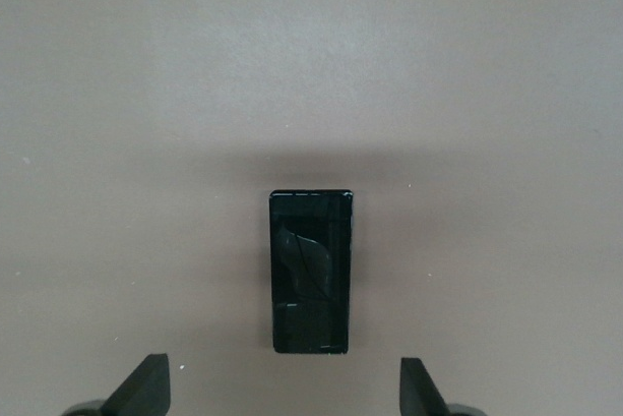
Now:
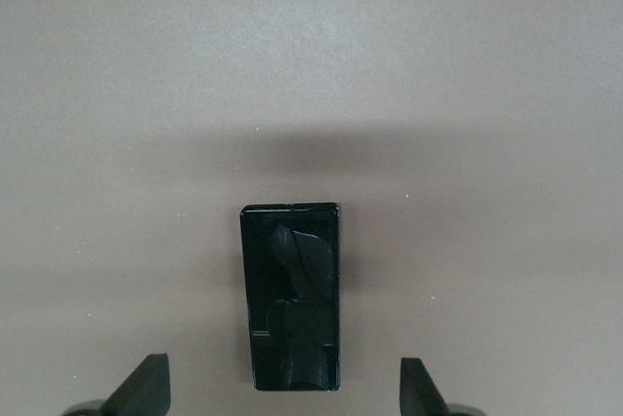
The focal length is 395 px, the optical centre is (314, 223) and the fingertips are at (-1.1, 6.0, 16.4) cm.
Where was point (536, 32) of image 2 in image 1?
[517, 52]
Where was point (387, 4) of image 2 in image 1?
[397, 27]
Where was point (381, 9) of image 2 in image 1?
[392, 31]
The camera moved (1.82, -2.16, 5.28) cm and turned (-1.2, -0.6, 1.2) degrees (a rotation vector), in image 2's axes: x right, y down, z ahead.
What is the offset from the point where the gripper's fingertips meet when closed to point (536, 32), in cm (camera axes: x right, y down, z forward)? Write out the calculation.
Match in image 1: (517, 52)
Lens distortion: small, but the shift is too small to rely on once the turn is undone
Depth by eye ≈ 25.5 cm
Right of the camera ≈ 14.5 cm
Down from the camera ≈ -12.5 cm
From the fingertips = (right, down, depth) − fingertips = (14.5, -12.5, 25.5) − (-1.1, 6.0, 16.4) = (15.6, -18.5, 9.1) cm
Between the fingers? no
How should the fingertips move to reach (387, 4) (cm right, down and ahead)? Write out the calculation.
Match in image 1: (397, 27)
Lens distortion: small
With the camera's turn undone = (397, 27) rotated by (1.2, 0.6, -1.2) degrees = (398, 14)
Disparity in x = 398 − 387 = 11 px
Pixels from centre = 398 − 314 = 84 px
Depth = (focal length × move right − pixels from centre × move ahead) / disparity = (395 × 1.82 − 84 × 5.28) / 11 = (718.9 − 443.52) / 11 = 275.38 / 11 = 25.0 cm
Right of the camera ≈ 4.7 cm
Down from the camera ≈ -14.0 cm
From the fingertips = (right, down, depth) − fingertips = (4.7, -14.0, 25.0) − (-1.1, 6.0, 16.4) = (5.8, -20.0, 8.6) cm
Between the fingers? no
